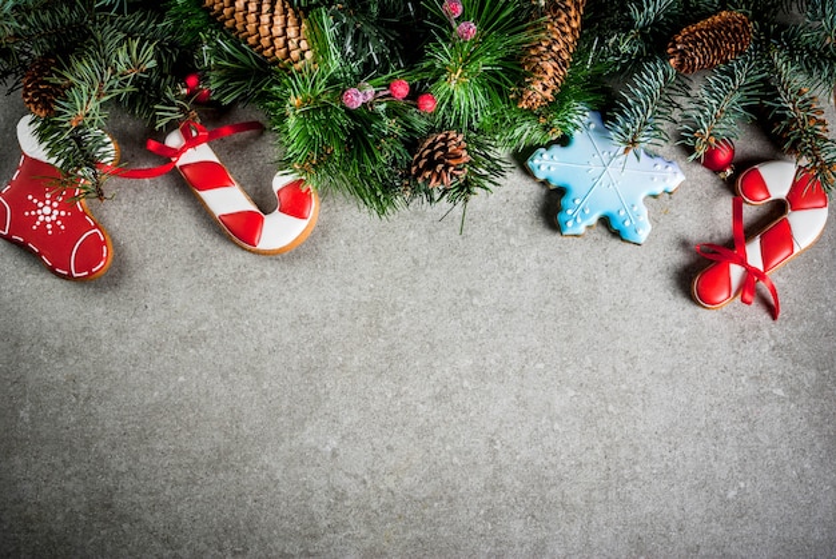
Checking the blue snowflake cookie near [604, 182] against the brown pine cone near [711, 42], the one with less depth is the brown pine cone.
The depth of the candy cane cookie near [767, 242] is 51.7 cm.
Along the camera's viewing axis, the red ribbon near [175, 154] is 50.9 cm out.
